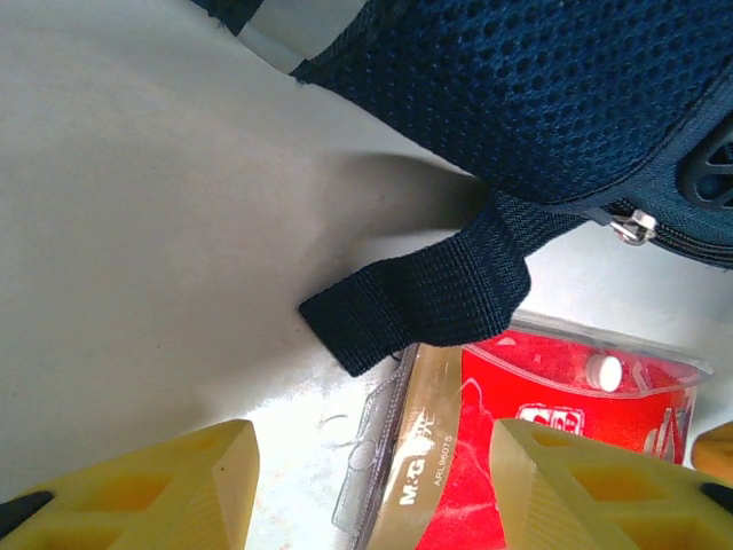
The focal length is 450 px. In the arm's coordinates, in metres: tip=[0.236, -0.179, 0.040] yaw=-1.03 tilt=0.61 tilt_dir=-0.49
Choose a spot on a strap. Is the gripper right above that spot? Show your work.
Strap: at (418, 300)
Spot straight below the gripper: (323, 399)
Gap right in the picture ≈ 0.019 m
Gap up in the picture ≈ 0.026 m
Picture right, in the arm's axes = (cos(yaw), sin(yaw)) = (cos(-1.03), sin(-1.03)) = (0.515, -0.857)
Picture up, in the arm's axes = (-sin(yaw), cos(yaw)) = (0.857, 0.515)
Move = gap right * picture right + gap up * picture up = 0.019 * (0.515, -0.857) + 0.026 * (0.857, 0.515) = (0.032, -0.003) m
Target = tip + move = (0.236, -0.179) + (0.032, -0.003) = (0.268, -0.182) m
Distance to move = sqrt(0.032^2 + (-0.003)^2) = 0.032 m
Lined up (within 0.02 m)? 0.032 >= 0.02, so no
